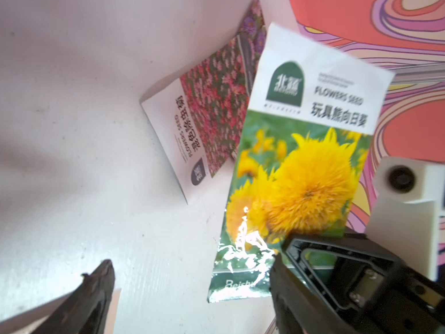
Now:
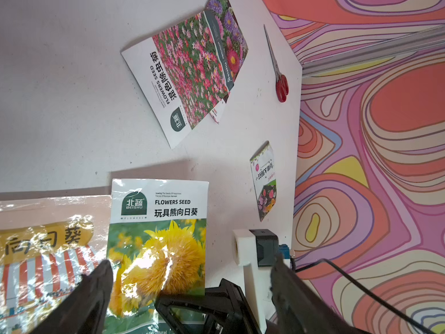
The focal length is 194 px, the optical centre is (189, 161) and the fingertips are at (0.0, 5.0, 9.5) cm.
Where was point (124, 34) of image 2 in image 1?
[145, 77]
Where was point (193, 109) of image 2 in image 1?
[215, 155]
